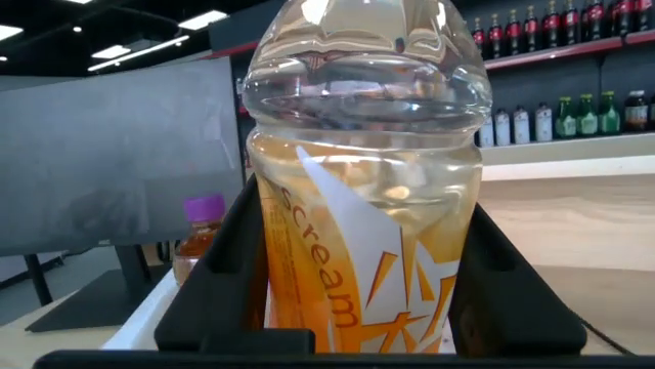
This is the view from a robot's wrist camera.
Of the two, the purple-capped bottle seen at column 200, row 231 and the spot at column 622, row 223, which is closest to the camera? The purple-capped bottle seen at column 200, row 231.
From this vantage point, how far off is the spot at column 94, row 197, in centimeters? 55.4 cm.
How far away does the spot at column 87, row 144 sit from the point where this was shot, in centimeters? 55.0 cm.
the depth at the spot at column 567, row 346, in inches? 2.5 in.
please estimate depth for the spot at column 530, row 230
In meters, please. 0.492 m.
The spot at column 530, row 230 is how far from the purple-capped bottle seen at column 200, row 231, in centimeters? 46.3 cm.
